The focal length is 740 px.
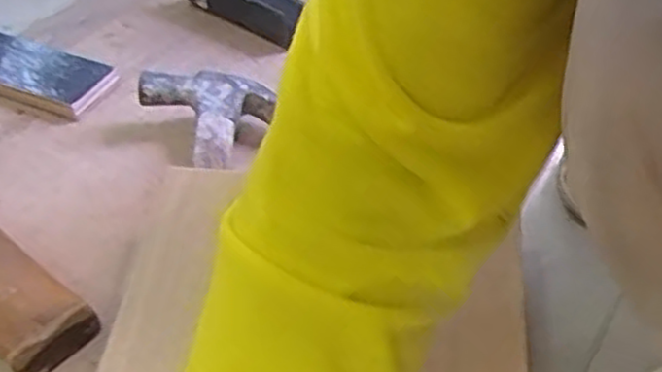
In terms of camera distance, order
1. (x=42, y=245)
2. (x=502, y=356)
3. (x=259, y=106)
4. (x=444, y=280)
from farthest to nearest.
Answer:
(x=259, y=106) → (x=42, y=245) → (x=502, y=356) → (x=444, y=280)

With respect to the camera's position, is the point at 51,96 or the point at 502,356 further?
the point at 51,96

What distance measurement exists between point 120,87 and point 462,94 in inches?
18.82

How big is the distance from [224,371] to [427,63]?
136 millimetres

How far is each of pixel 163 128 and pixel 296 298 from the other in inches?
15.48

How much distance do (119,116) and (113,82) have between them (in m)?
0.035

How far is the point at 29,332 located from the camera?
0.484m

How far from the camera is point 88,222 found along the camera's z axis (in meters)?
0.575

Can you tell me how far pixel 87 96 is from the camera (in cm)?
65.1

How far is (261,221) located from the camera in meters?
0.282

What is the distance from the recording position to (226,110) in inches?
23.58

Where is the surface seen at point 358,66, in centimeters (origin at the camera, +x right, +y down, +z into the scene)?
(1.0, -4.3, 26.6)

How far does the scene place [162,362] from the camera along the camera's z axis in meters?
0.456

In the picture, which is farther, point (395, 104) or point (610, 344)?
point (610, 344)

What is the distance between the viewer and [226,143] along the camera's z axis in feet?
1.937

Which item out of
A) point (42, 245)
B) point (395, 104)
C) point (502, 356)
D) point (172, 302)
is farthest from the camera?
point (42, 245)

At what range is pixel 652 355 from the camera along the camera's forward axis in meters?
0.502

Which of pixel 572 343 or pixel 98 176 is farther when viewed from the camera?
pixel 98 176

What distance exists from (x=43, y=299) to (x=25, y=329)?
0.96 inches

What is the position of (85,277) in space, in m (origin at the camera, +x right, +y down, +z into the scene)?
(-0.164, 0.061, 0.539)

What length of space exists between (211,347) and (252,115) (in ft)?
1.168

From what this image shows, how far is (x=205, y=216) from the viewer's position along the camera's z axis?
1.678ft

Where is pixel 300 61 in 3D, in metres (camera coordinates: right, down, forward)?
(-0.011, -0.048, 0.288)
